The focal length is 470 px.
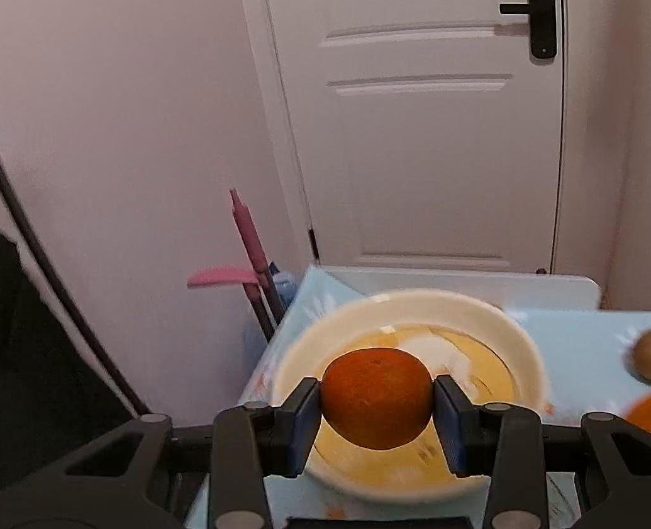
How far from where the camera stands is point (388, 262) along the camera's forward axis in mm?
1501

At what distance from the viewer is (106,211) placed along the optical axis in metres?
0.77

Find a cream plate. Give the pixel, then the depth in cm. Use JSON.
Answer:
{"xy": [517, 334], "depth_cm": 33.9}

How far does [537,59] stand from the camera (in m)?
1.00

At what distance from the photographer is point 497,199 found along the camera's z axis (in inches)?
49.43

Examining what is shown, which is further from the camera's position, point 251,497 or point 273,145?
point 273,145

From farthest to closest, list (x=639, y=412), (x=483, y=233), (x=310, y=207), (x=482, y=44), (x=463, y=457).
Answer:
1. (x=310, y=207)
2. (x=483, y=233)
3. (x=482, y=44)
4. (x=639, y=412)
5. (x=463, y=457)

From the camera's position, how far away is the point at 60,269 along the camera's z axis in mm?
672

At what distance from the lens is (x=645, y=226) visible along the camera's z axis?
942mm

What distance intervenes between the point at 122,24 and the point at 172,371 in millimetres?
713

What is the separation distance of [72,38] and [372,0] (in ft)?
2.40

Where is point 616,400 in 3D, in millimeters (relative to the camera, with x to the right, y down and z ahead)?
(223, 105, 301)

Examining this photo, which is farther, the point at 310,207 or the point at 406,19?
the point at 310,207

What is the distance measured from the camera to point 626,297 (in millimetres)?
1083

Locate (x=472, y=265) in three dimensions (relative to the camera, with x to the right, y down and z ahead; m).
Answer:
(0.454, 0.001, 1.411)

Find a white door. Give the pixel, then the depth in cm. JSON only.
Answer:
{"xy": [422, 66], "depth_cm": 111.1}

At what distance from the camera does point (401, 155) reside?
127.3 cm

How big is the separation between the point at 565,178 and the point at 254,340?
94.7 centimetres

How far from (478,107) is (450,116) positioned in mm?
79
